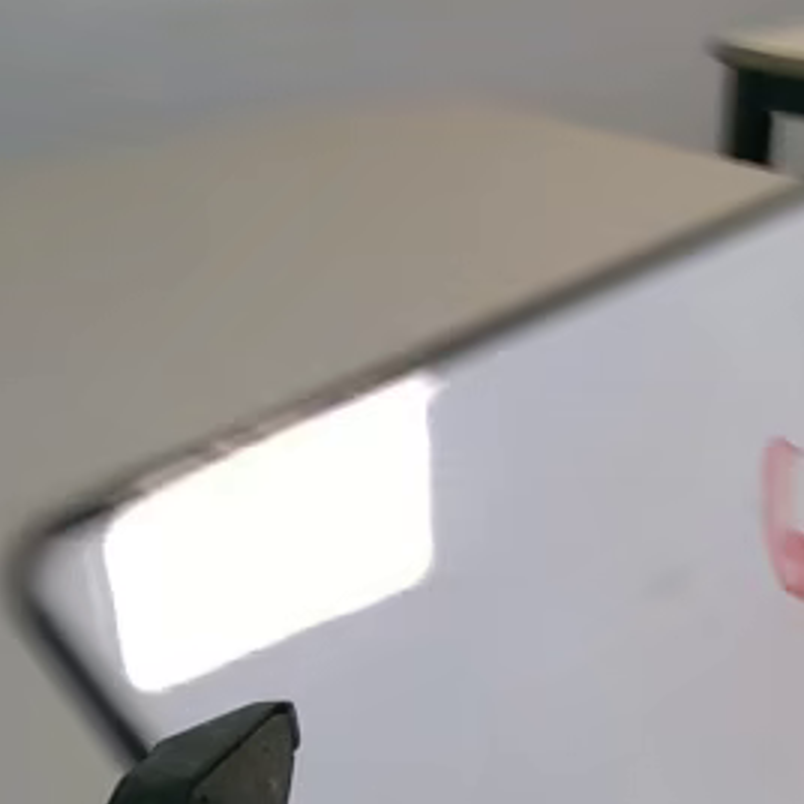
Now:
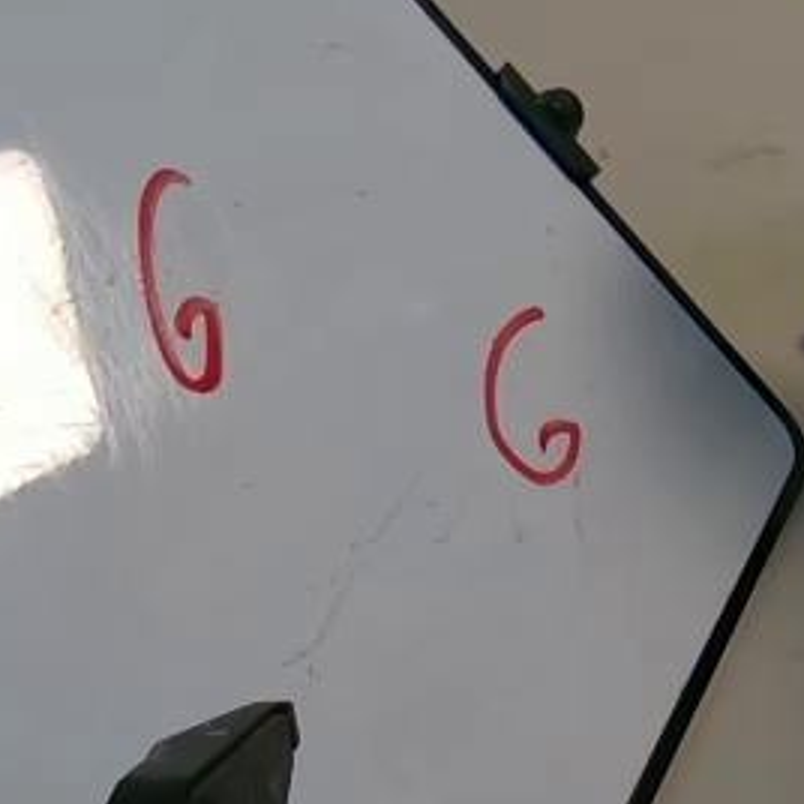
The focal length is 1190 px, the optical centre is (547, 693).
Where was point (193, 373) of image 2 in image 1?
[795, 585]
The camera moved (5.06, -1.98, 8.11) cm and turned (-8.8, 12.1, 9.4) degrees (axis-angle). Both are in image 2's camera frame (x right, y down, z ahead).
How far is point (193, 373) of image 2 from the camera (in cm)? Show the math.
In image 1: (795, 585)
Lens distortion: small
Corrected for the turn = (795, 585) rotated by (8.8, -12.1, -9.4) degrees = (508, 382)
Parallax in x = 508 − 193 = 315 px
Pixels from centre = 508 − 547 = -39 px
Depth = (focal length × move right − pixels from centre × move ahead) / parallax = (1190 × 5.06 − (-39) × 8.11) / 315 = (6021.4 − (-316.29)) / 315 = 6337.69 / 315 = 20.1 cm
